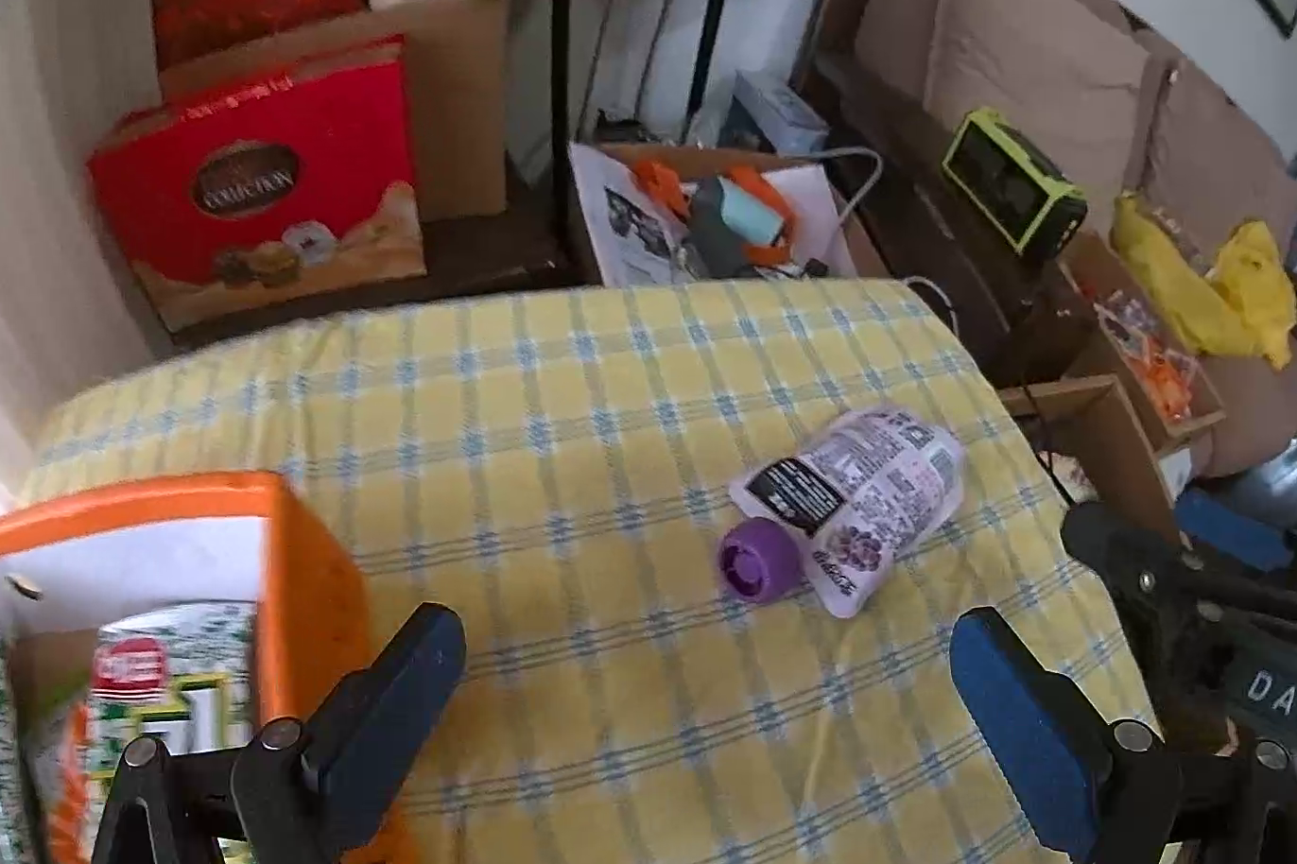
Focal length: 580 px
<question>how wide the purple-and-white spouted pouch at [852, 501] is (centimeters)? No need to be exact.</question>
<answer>approx. 6 cm</answer>
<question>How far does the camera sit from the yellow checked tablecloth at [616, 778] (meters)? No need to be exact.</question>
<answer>approx. 0.17 m</answer>
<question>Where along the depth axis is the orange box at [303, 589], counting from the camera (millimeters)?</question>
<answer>approx. 129 mm</answer>
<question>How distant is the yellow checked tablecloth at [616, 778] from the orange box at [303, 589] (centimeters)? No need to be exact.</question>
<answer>approx. 12 cm</answer>
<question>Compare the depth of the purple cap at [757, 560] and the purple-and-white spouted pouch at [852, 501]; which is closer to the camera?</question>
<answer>the purple cap</answer>
